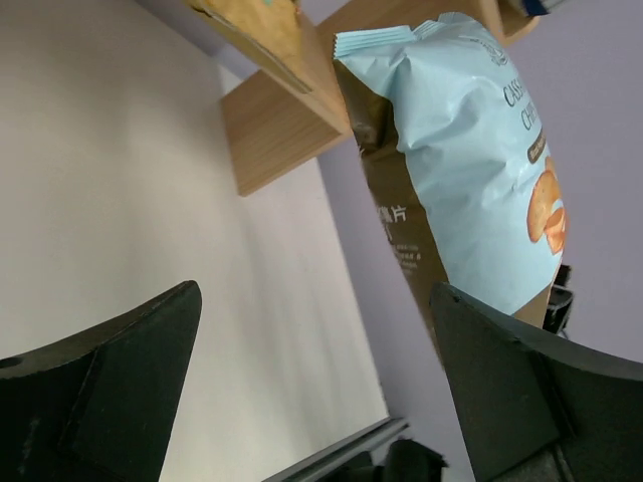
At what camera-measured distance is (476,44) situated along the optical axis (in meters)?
0.214

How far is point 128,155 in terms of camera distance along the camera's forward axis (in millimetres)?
472

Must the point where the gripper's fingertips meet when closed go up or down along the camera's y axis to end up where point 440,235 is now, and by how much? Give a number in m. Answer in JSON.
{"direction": "up", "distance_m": 0.024}

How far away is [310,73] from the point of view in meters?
0.494

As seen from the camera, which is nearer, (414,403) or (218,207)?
(218,207)

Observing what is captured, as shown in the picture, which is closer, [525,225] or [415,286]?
[525,225]

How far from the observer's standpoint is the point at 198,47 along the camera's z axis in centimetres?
70.5

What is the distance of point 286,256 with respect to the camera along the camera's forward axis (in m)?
0.690

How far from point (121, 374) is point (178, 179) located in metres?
0.480

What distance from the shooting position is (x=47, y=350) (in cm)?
8.4

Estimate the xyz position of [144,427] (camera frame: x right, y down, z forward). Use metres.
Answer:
(-0.047, 0.048, 0.103)

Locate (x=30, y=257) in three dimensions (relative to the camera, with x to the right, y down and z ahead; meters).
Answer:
(-0.254, 0.011, 0.337)

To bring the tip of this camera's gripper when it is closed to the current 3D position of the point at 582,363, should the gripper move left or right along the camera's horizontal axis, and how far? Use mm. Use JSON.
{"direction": "right", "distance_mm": 52}

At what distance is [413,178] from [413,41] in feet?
0.231

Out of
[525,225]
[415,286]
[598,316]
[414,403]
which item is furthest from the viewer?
[414,403]

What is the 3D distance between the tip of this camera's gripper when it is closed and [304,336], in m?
0.510

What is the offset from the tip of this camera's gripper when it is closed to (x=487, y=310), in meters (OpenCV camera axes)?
(0.050, 0.000, -0.035)

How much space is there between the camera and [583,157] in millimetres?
740

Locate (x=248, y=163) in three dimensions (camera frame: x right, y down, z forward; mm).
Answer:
(-121, -133, 639)

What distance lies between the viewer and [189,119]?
23.65 inches

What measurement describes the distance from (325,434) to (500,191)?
505 millimetres

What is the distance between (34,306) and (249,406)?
26.4 centimetres

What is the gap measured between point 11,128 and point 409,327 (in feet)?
2.474

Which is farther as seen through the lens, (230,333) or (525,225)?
(230,333)

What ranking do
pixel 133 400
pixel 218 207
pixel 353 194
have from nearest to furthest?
pixel 133 400
pixel 218 207
pixel 353 194

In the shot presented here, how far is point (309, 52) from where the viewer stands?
1.717ft

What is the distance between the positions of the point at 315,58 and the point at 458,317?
0.500m
